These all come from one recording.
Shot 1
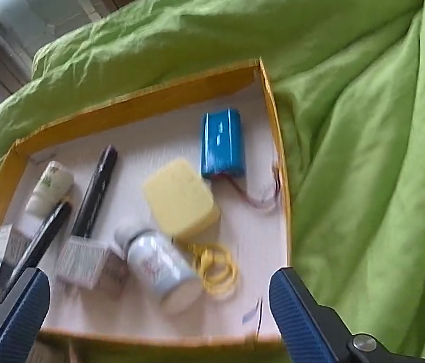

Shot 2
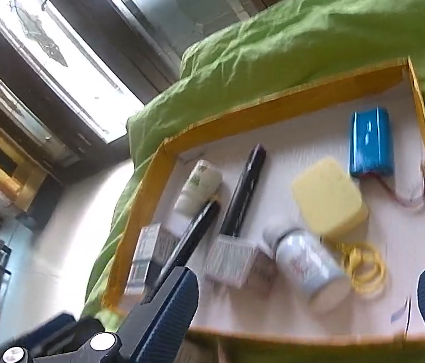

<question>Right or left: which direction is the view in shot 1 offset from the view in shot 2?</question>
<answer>Right.</answer>
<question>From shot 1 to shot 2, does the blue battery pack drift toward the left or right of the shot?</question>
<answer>Right.</answer>
